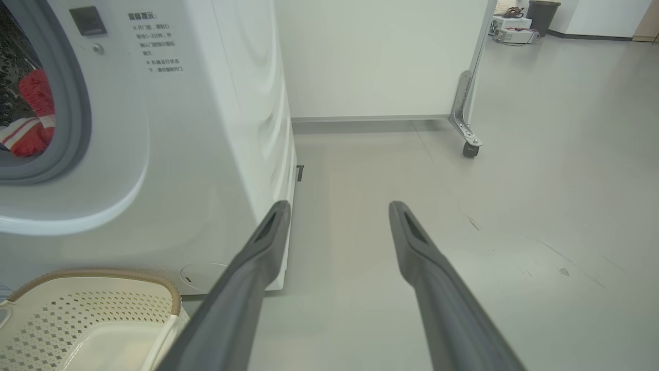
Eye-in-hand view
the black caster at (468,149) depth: 78 cm
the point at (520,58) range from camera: 161 cm
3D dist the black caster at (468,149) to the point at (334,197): 46 cm
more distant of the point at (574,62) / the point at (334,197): the point at (574,62)
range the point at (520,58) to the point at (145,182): 215 cm
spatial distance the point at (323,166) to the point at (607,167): 87 cm
